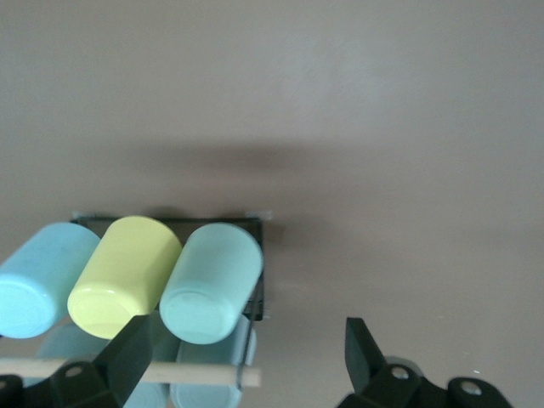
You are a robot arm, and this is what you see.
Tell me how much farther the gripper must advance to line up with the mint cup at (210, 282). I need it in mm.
78 mm or so.

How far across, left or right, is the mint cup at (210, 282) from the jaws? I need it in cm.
My estimate is 3.5 cm left.

